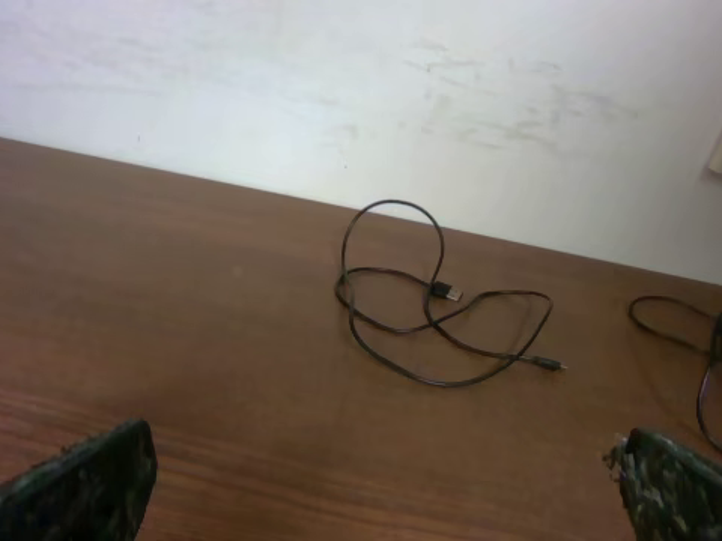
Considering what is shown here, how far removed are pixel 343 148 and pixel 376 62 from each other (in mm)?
106

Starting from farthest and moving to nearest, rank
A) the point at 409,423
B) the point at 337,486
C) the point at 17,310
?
1. the point at 17,310
2. the point at 409,423
3. the point at 337,486

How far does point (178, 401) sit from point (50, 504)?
0.871 feet

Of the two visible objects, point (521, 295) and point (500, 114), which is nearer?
point (521, 295)

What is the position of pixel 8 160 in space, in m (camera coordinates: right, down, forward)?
(-0.414, -0.131, 0.599)

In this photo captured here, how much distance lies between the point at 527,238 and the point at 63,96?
1.976ft

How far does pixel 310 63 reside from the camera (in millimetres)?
556

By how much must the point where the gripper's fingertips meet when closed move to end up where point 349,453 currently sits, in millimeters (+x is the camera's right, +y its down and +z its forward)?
(-13, 78, 208)

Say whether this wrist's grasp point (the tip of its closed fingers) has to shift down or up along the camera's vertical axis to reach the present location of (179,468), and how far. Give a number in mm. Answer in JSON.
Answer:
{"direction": "down", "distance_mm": 76}

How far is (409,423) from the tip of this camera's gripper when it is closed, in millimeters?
246

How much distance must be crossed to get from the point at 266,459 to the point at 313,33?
0.449 metres

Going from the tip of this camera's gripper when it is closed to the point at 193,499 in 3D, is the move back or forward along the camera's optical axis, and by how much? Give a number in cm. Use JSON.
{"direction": "forward", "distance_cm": 16.9}

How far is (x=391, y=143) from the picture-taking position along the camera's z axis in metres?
0.585

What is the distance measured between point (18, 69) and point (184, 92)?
20.3cm

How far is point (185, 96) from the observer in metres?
0.595

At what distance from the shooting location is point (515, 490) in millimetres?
293

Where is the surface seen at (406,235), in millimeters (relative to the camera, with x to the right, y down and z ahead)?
(56, -43, 586)

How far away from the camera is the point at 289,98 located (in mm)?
577

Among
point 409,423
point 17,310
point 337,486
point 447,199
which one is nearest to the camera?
point 337,486

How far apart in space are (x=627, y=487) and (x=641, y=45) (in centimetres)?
55.2

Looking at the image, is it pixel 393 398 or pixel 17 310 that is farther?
pixel 17 310

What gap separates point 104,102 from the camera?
0.613m

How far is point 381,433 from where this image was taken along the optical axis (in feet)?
1.045

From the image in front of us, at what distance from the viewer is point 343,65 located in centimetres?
55.1

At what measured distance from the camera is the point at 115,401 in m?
0.313

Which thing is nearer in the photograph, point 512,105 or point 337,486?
point 337,486

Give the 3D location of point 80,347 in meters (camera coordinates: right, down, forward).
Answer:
(-0.193, 0.053, 0.349)
